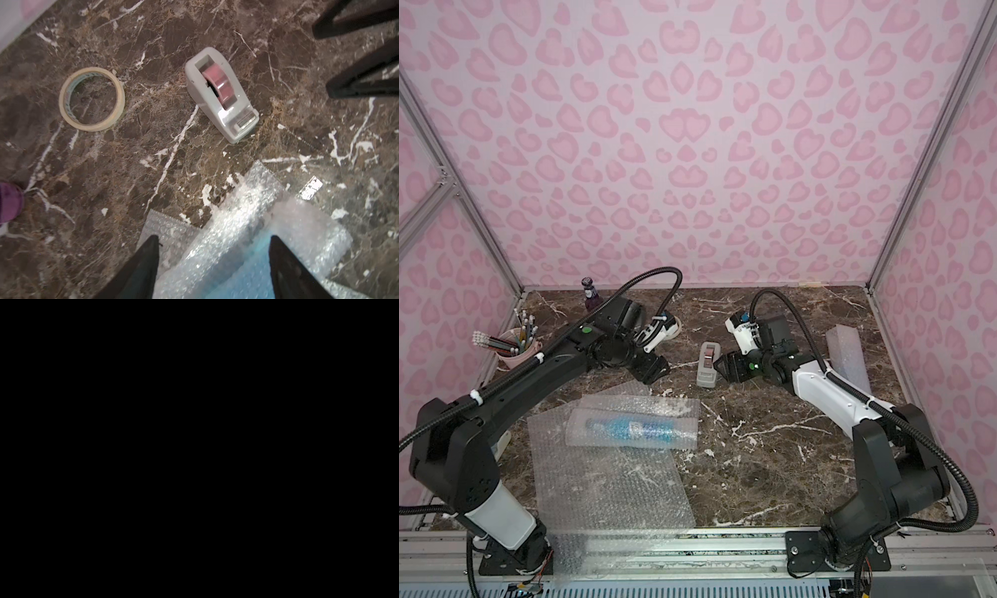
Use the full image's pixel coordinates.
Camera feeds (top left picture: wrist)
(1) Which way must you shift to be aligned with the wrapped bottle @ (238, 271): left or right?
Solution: right
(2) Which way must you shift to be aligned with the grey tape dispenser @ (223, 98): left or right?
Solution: right
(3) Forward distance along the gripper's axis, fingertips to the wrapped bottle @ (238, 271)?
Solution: 7.4 centimetres
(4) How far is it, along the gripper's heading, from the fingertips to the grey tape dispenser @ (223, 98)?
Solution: 15.3 centimetres
